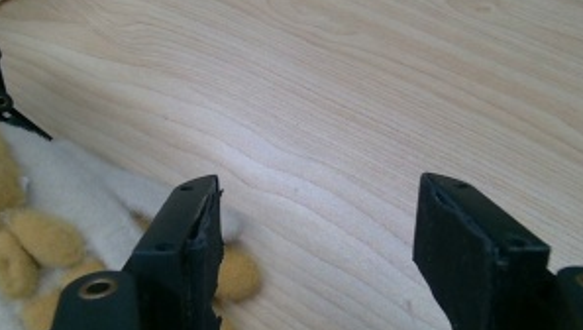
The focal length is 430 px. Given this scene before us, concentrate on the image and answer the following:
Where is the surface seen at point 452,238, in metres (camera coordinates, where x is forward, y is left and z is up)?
(0.082, -0.031, -0.014)

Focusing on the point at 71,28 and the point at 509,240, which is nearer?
the point at 509,240

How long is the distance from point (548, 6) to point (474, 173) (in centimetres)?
14.5

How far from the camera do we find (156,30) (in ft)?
0.964

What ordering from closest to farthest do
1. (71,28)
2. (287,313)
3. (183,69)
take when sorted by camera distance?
(287,313), (183,69), (71,28)

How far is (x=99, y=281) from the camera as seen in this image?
0.214 feet

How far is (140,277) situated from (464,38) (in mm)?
260

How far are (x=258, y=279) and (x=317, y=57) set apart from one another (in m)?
0.145

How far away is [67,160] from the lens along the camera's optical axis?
0.193m

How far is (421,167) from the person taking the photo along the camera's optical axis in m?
0.221

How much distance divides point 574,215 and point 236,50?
0.209 meters

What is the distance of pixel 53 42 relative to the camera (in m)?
0.294

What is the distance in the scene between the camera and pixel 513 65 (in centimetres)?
25.5

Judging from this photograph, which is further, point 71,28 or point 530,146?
point 71,28

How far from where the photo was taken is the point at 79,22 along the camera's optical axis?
0.304 metres

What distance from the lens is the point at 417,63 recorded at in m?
0.261

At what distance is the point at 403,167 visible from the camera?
221mm

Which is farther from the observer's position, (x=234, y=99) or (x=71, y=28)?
(x=71, y=28)

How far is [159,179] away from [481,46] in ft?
0.680

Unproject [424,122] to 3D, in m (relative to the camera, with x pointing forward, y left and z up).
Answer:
(0.236, -0.073, 0.023)

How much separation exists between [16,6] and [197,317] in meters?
0.345

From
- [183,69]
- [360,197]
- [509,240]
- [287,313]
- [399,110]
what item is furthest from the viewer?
[183,69]

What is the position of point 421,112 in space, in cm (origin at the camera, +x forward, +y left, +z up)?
(24.0, -7.2, 2.9)
